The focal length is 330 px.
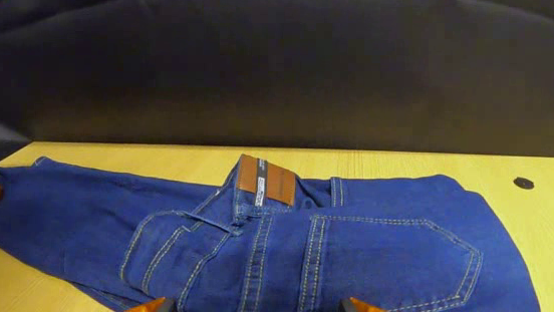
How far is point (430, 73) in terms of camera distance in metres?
0.35

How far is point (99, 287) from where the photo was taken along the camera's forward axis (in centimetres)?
22.5

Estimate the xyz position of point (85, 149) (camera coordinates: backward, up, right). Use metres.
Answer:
(-0.481, 0.014, -0.325)

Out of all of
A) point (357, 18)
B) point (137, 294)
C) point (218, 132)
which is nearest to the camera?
point (137, 294)

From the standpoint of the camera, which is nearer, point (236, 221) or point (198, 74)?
point (236, 221)

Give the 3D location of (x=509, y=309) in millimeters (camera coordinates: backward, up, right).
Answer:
(-161, -121, 170)

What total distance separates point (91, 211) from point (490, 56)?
20.27 inches

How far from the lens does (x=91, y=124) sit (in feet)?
1.56

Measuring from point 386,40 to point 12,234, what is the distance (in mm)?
509

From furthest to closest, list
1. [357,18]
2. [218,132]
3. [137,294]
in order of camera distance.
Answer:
[218,132], [357,18], [137,294]

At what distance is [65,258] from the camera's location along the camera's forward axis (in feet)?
0.83

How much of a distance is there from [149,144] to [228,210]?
25.6 centimetres

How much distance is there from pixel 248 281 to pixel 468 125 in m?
0.36

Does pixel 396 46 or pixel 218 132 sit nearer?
pixel 396 46

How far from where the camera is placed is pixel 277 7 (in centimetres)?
32.1

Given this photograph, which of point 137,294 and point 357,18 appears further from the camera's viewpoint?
point 357,18

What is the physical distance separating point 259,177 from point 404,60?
0.23 meters

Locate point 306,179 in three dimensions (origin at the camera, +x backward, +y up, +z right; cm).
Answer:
(-35.2, -2.9, 3.3)

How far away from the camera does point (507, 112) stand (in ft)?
1.18

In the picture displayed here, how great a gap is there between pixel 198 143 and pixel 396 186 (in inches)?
11.62

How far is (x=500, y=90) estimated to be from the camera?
340mm

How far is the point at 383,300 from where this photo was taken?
18.3 cm

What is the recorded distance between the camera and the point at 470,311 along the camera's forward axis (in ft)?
0.56
